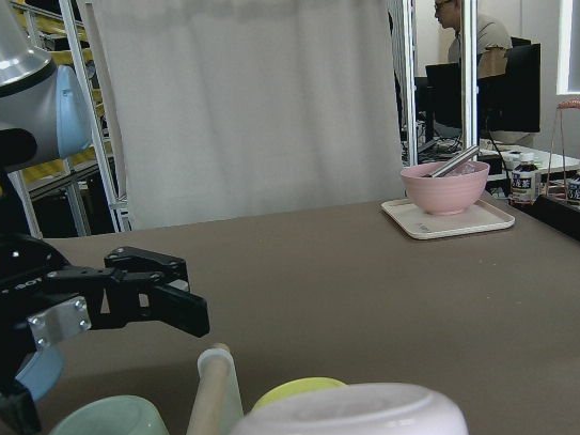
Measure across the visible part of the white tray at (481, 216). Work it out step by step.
Physical size: about 25.8 cm
Edges: (393, 218), (514, 220)
Size in the image = sqrt((514 - 393)^2 + (220 - 218)^2) = 121 px
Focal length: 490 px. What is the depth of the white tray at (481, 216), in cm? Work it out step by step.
Distance from the camera = focal length * physical size / size in the image = 490 * 25.8 / 121 = 104.5 cm
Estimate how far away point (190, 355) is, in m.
0.645
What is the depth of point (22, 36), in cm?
61.1
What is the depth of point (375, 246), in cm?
97.3
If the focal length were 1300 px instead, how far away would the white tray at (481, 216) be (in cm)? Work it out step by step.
Distance from the camera = focal length * physical size / size in the image = 1300 * 25.8 / 121 = 277.2 cm
